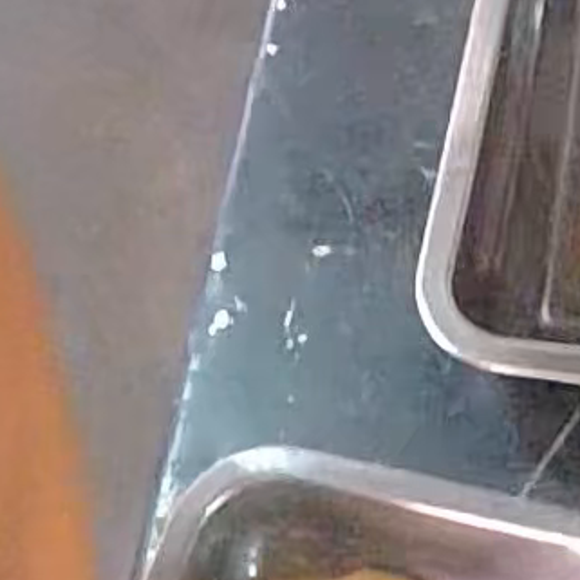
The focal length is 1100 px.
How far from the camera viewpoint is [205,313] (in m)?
0.53

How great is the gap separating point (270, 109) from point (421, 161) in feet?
0.33

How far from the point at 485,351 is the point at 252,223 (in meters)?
0.18

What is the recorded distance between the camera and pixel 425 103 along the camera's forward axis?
591 mm

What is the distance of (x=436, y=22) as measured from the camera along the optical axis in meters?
0.63

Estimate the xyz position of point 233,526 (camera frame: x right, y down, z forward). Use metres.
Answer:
(-0.021, 0.091, 0.427)

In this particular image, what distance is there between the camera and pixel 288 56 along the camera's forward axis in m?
0.64

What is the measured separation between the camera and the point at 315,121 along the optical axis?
0.61 metres

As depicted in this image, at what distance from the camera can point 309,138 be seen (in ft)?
1.97

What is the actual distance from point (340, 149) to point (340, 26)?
0.09m

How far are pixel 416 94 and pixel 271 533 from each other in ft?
0.90

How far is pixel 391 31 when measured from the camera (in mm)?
633

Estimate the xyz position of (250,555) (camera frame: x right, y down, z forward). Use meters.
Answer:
(-0.015, 0.102, 0.426)

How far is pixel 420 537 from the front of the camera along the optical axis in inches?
16.58

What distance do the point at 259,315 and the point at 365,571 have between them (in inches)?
5.93

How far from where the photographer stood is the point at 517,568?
1.348 ft

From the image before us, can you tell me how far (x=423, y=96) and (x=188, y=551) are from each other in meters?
0.29

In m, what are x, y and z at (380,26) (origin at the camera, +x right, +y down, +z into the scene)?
(0.053, -0.152, 0.638)
